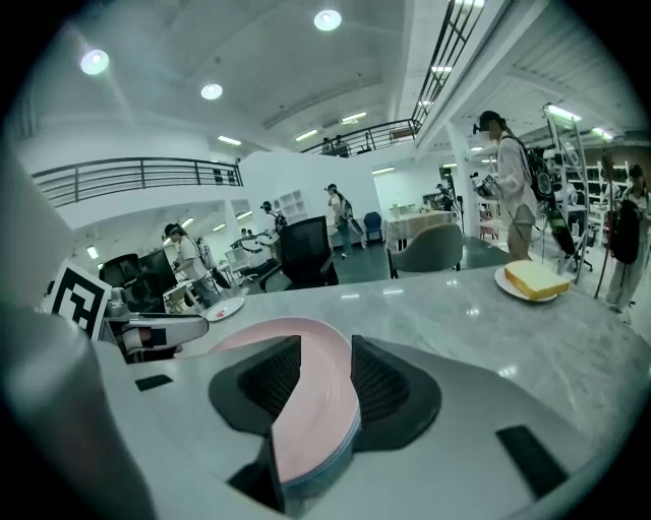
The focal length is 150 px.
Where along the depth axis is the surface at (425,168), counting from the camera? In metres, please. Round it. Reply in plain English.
In this image, the depth of the surface at (425,168) is roughly 4.43 metres.

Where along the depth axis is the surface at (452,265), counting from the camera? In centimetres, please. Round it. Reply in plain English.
The range from the camera to the surface at (452,265) is 75 centimetres.

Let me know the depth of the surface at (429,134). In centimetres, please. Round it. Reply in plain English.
Measured from the camera, the surface at (429,134) is 265 centimetres away.

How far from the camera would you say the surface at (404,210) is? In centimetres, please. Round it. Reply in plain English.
From the viewpoint of this photo, the surface at (404,210) is 505 centimetres away.

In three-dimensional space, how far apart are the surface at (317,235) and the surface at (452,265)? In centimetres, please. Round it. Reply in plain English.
The estimated distance from the surface at (452,265) to the surface at (317,235) is 98 centimetres.

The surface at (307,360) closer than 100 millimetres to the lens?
No.

